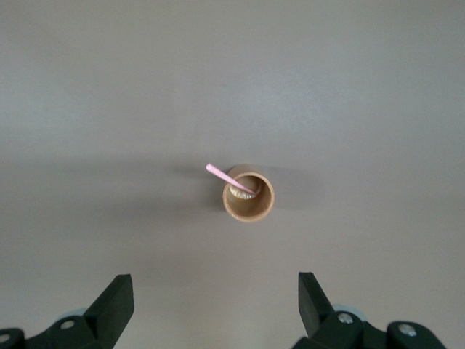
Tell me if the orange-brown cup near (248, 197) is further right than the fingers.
Yes.
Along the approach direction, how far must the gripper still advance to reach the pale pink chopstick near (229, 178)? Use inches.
The pale pink chopstick near (229, 178): 10.7 in.
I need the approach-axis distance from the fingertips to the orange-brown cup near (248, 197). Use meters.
0.396 m or so.
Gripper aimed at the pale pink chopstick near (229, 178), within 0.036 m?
Yes.
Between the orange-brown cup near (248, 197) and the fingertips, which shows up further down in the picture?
In the picture, the fingertips appear further down.
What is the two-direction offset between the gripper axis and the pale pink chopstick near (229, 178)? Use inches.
Move 0.2 in right and 0.9 in up.
